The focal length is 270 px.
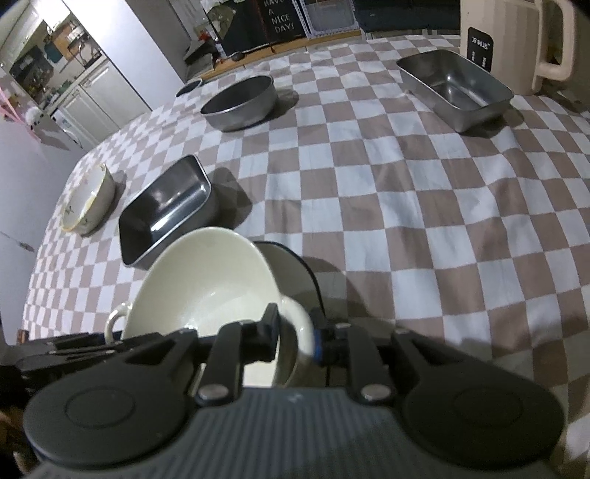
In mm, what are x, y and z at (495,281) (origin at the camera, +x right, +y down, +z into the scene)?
(163, 25, 179)

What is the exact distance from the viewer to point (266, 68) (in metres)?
0.427

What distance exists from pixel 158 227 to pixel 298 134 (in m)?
0.219

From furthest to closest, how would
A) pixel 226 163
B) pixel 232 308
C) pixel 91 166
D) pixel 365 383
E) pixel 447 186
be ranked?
1. pixel 91 166
2. pixel 226 163
3. pixel 447 186
4. pixel 232 308
5. pixel 365 383

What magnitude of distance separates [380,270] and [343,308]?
0.044 meters

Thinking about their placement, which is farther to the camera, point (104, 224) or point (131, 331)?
point (104, 224)

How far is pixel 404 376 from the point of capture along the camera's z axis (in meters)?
0.068

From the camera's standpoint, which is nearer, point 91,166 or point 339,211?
point 339,211

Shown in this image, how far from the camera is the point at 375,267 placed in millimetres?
222

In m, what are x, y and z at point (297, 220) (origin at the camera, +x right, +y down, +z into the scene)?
(0.002, -0.029, 0.266)

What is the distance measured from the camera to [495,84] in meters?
0.219

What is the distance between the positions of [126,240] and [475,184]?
1.283 feet

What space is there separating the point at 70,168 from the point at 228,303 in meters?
1.349

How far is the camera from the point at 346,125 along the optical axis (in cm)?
30.5

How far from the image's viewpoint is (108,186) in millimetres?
392

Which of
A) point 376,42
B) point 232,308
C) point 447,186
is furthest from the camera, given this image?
point 376,42

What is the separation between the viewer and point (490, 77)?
0.721 ft

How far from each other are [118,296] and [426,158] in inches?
16.05

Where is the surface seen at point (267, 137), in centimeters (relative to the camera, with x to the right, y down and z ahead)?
(-3.7, -14.7, 33.7)

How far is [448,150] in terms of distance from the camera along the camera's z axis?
24.7 centimetres

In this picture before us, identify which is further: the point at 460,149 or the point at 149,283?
the point at 460,149

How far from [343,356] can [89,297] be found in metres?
0.410

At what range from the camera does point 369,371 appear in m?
0.064
